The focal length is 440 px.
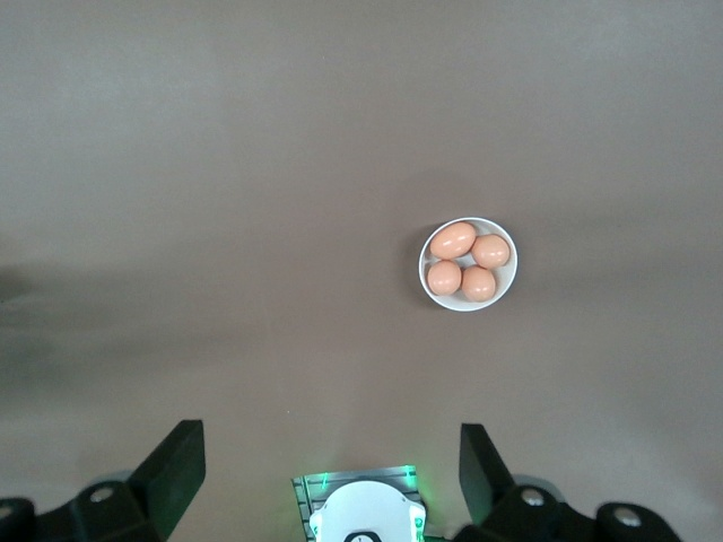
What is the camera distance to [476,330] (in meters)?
0.606

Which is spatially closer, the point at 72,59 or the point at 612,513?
the point at 612,513

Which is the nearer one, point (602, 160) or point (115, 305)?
point (602, 160)

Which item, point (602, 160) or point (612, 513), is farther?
point (602, 160)

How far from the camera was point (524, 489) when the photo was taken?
0.352ft

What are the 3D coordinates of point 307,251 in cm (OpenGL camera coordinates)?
(-7.4, 2.8, -57.4)

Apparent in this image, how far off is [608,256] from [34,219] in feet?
2.465

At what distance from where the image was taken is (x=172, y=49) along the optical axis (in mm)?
498

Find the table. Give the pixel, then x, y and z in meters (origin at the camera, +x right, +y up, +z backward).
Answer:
(328, 433), at (-0.055, -0.244, -0.664)

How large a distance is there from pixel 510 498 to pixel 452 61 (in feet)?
1.635

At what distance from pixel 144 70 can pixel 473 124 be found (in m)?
0.393

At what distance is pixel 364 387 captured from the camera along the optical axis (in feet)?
2.094

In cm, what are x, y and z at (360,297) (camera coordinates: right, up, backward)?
(-0.4, -3.3, -59.3)

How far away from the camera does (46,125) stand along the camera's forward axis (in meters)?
0.526

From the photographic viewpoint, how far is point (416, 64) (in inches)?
19.72

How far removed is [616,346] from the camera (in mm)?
611

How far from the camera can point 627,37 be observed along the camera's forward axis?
489 mm

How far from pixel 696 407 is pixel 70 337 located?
0.917 m
